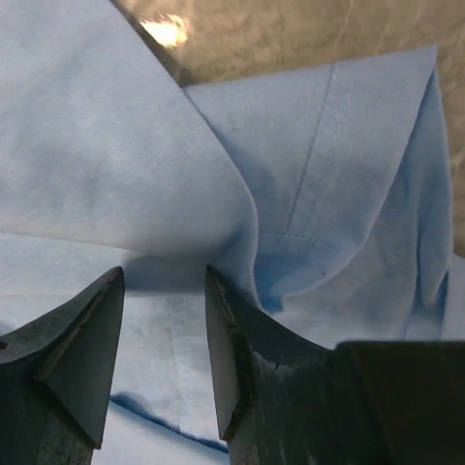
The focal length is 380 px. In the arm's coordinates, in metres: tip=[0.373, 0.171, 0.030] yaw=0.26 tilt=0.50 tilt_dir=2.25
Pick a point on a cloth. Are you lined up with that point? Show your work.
Cloth: pixel (36, 157)
Where the gripper would land: (164, 273)
Offset right in the picture ≈ -0.046 m
Offset up in the picture ≈ 0.046 m
Picture right, in the arm's axes = (cos(yaw), sin(yaw)) = (cos(0.26), sin(0.26)) = (0.966, 0.257)
Picture up, in the arm's axes = (-sin(yaw), cos(yaw)) = (-0.257, 0.966)
Move = offset right × picture right + offset up × picture up = -0.046 × (0.966, 0.257) + 0.046 × (-0.257, 0.966) = (-0.056, 0.033) m
New position = tip + move = (0.373, 0.171) + (-0.056, 0.033) = (0.317, 0.204) m
Length of the move = √((-0.056)² + 0.033²) = 0.065 m
Lined up (within 0.02 m)? 0.065 ≥ 0.02, so no
